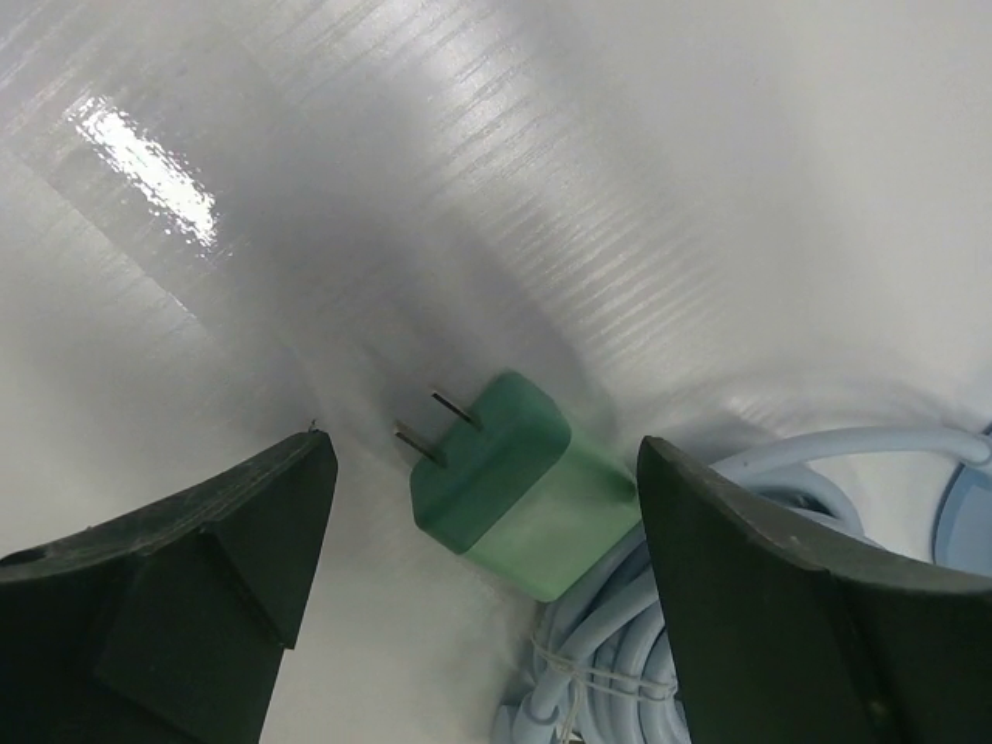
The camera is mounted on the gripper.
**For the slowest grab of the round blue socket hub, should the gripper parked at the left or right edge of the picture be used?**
Left

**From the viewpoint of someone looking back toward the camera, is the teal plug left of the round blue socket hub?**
No

